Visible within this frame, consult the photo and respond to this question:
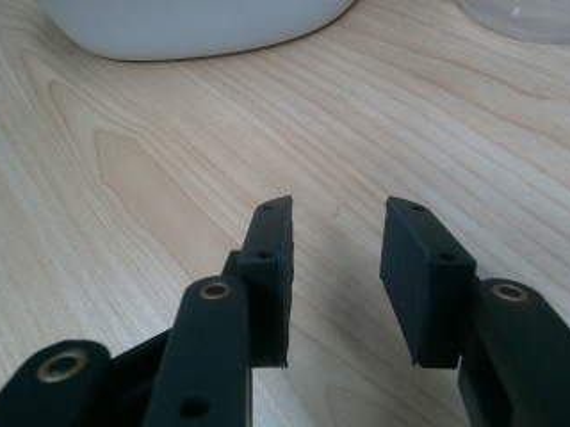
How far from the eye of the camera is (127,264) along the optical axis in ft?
0.492

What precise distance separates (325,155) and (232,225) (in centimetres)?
4.5

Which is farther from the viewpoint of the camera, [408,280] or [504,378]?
[408,280]

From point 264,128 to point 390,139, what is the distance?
0.053 metres

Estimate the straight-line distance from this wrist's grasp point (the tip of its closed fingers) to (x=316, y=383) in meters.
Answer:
0.044

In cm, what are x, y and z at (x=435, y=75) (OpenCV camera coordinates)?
(6.2, -5.7, 15.7)

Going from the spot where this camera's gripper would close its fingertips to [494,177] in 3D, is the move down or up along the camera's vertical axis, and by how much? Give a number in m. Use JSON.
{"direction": "up", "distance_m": 0.019}

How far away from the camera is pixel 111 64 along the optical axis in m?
0.215

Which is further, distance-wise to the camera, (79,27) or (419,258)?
(79,27)

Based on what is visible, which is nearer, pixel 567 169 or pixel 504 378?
pixel 504 378

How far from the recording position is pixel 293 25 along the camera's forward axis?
18.0cm

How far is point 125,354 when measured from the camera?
0.216 ft

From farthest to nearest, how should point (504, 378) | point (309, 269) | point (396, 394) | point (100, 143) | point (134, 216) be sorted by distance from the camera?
point (100, 143), point (134, 216), point (309, 269), point (396, 394), point (504, 378)

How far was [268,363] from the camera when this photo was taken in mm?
80

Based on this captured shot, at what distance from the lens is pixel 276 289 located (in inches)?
2.93

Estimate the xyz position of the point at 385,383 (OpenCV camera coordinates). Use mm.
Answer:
(29, 49, 109)

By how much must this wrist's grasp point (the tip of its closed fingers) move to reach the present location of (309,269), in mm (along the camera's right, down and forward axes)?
(-5, 13, 19)

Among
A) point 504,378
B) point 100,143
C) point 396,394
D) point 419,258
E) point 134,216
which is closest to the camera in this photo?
point 504,378

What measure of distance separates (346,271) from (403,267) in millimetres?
44

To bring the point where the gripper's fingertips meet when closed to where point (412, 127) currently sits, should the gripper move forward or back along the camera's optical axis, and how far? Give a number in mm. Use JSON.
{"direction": "forward", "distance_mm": 36}

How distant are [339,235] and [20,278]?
12.9 centimetres

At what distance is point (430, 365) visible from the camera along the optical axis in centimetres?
7.8

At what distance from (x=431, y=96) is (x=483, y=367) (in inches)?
4.61

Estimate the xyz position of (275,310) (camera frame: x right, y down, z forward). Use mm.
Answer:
(-2, 19, 76)

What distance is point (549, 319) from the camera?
60 mm

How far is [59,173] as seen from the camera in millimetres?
183

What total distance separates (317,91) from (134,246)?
0.328 feet
